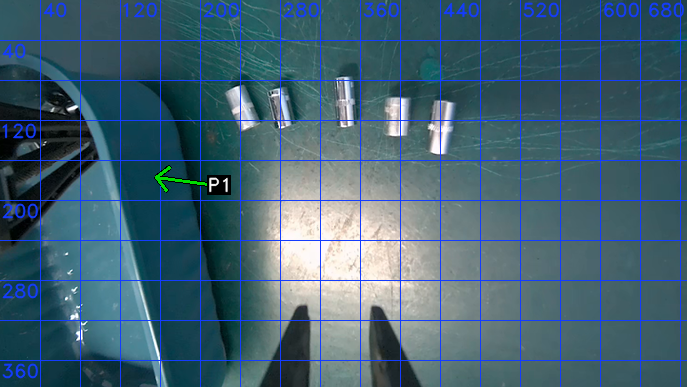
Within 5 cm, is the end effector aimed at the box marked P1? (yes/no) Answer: no
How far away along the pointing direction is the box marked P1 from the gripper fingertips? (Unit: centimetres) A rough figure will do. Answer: 9 cm
